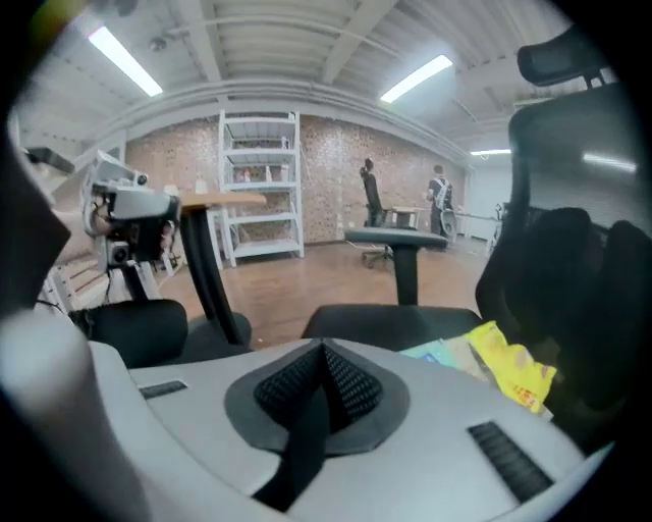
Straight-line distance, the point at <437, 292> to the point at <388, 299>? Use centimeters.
52 cm.

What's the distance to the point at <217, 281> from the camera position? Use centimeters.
49 cm.

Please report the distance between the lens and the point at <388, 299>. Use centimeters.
116 cm.

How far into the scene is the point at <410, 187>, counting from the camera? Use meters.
3.04 m.

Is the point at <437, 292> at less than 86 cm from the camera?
No.

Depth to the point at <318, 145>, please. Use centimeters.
226 cm.

